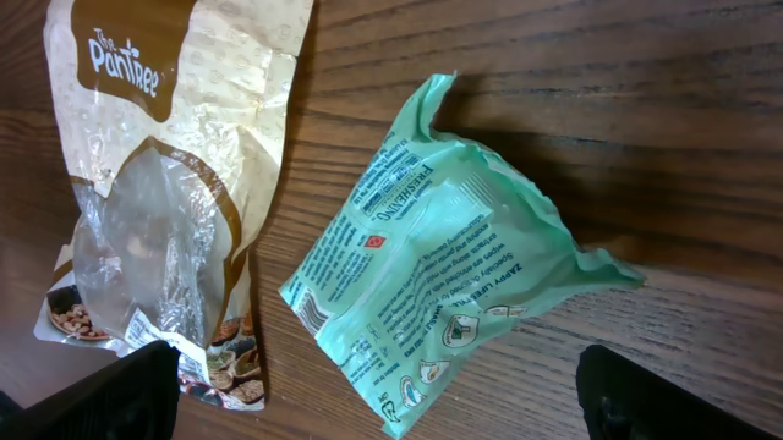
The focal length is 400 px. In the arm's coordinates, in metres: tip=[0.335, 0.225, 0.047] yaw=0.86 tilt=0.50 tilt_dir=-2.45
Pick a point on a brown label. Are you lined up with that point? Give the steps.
Brown label: pixel (129, 31)
Going straight down, the gripper lands at: (422, 319)
Offset right in the picture ≈ -0.134 m
Offset up in the picture ≈ 0.081 m
Picture right, in the arm's axes = (cos(yaw), sin(yaw)) = (cos(0.86), sin(0.86)) = (0.652, 0.758)
Picture up, in the arm's axes = (-sin(yaw), cos(yaw)) = (-0.758, 0.652)
Move = offset right * picture right + offset up * picture up = -0.134 * (0.652, 0.758) + 0.081 * (-0.758, 0.652) = (-0.149, -0.049) m
New position = tip + move = (0.335, 0.225) + (-0.149, -0.049) = (0.186, 0.176) m
Length of the move = sqrt((-0.149)^2 + (-0.049)^2) = 0.157 m
Lined up (within 0.02 m)? 0.157 >= 0.02, so no
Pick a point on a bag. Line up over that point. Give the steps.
Bag: pixel (173, 69)
Going straight down, the gripper lands at: (422, 319)
Offset right in the picture ≈ -0.109 m
Offset up in the picture ≈ 0.067 m
Picture right, in the arm's axes = (cos(yaw), sin(yaw)) = (cos(0.86), sin(0.86)) = (0.652, 0.758)
Picture up, in the arm's axes = (-sin(yaw), cos(yaw)) = (-0.758, 0.652)
Move = offset right * picture right + offset up * picture up = -0.109 * (0.652, 0.758) + 0.067 * (-0.758, 0.652) = (-0.122, -0.039) m
New position = tip + move = (0.335, 0.225) + (-0.122, -0.039) = (0.213, 0.186) m
Length of the move = sqrt((-0.122)^2 + (-0.039)^2) = 0.128 m
Already lined up (within 0.02 m)? 0.128 >= 0.02, so no
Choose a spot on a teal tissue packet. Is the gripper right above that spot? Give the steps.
Teal tissue packet: pixel (444, 258)
Going straight down, the gripper lands at: (422, 319)
Offset right in the picture ≈ 0.005 m
Offset up in the picture ≈ 0.020 m
Picture right, in the arm's axes = (cos(yaw), sin(yaw)) = (cos(0.86), sin(0.86)) = (0.652, 0.758)
Picture up, in the arm's axes = (-sin(yaw), cos(yaw)) = (-0.758, 0.652)
Move = offset right * picture right + offset up * picture up = 0.005 * (0.652, 0.758) + 0.020 * (-0.758, 0.652) = (-0.012, 0.017) m
New position = tip + move = (0.335, 0.225) + (-0.012, 0.017) = (0.323, 0.242) m
Length of the move = sqrt((-0.012)^2 + 0.017^2) = 0.021 m
Lined up (within 0.02 m)? 0.021 >= 0.02, so no
